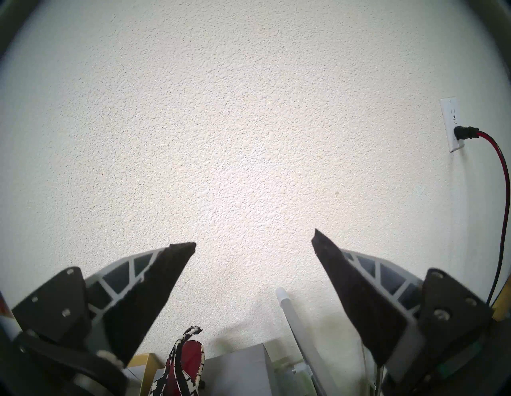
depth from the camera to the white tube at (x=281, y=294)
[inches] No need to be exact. Around 10 inches.
